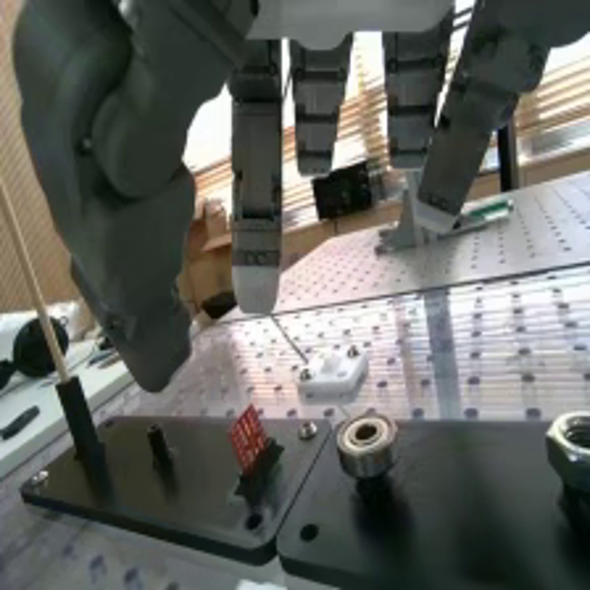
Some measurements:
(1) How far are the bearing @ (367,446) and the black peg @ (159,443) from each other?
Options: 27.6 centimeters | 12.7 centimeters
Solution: 12.7 centimeters
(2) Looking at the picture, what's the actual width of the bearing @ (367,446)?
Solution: 2.0 centimeters.
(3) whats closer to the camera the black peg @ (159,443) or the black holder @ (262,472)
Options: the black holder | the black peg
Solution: the black holder
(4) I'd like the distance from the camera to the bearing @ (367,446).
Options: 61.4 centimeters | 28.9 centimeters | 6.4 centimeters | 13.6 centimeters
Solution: 13.6 centimeters
